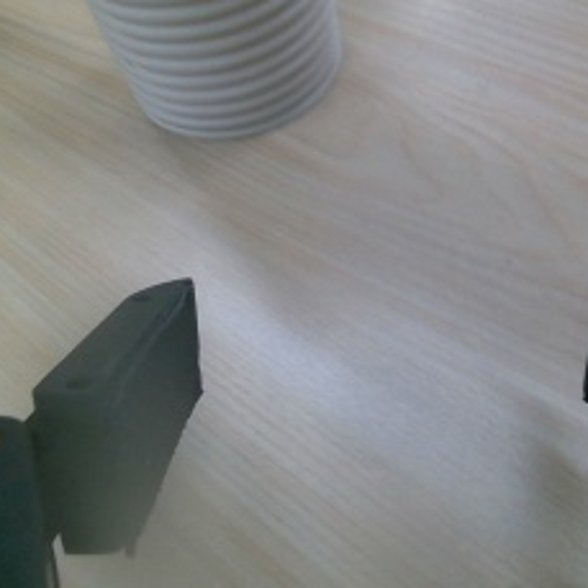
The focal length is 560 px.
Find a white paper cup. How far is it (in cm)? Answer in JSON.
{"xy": [222, 37], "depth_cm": 14.6}
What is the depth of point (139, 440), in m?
0.073
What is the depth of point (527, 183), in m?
0.156
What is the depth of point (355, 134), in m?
0.172
